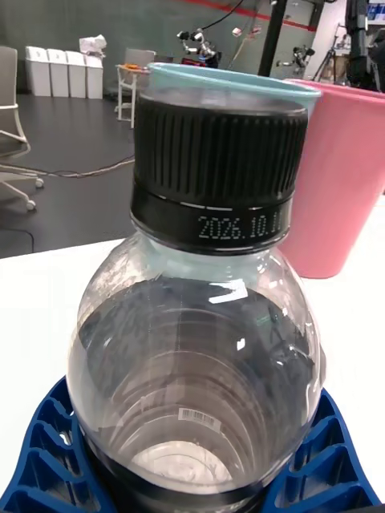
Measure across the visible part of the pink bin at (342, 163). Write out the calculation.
Real size: about 26.0 cm
Edges: (326, 277), (344, 87)
Size in the image = sqrt((344 - 326)^2 + (277 - 87)^2) = 191 px
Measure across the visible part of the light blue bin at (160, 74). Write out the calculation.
Real size: about 14.1 cm
Edges: (151, 71), (316, 101)
Size in the image = sqrt((316 - 151)^2 + (101 - 71)^2) = 168 px
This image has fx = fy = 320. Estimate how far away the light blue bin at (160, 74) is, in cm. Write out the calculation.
Depth = focal length * real size / size in the image = 320 * 14.1 / 168 = 26.9 cm
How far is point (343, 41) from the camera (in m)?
5.600
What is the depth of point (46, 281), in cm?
35.1
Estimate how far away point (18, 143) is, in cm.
197.7
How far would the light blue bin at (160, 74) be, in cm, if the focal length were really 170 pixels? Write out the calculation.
Depth = focal length * real size / size in the image = 170 * 14.1 / 168 = 14.3 cm
